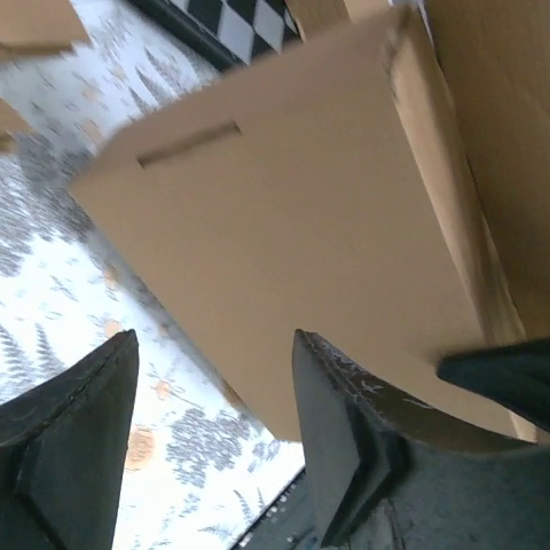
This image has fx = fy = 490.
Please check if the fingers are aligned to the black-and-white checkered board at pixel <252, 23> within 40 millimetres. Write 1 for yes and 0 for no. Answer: 0
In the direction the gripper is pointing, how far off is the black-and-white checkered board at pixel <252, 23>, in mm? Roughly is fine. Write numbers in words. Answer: Three hundred fifty-five millimetres.
